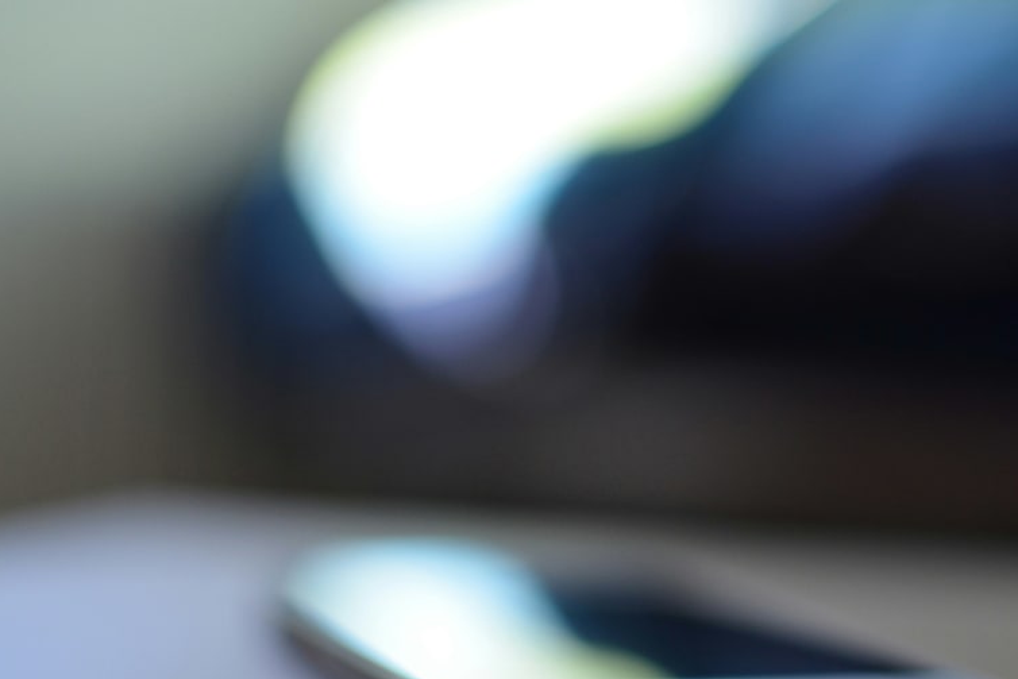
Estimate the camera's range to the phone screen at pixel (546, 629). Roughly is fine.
0.25 meters
